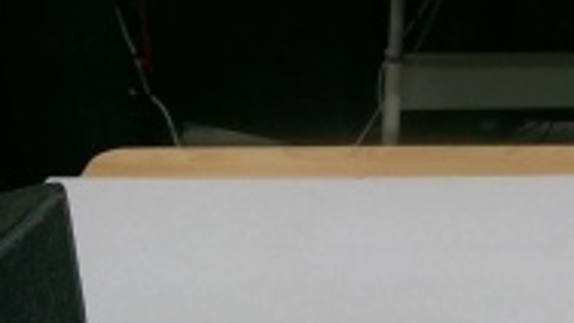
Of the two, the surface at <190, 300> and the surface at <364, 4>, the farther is the surface at <364, 4>.
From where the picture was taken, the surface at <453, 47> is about 229 cm away.
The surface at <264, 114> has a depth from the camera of 222 cm.
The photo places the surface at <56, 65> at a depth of 148 cm.
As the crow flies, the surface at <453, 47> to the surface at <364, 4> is 41 cm.
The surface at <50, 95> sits 150 cm from the camera.
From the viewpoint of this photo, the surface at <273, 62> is 215 cm away.
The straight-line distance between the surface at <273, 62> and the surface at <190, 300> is 186 cm.
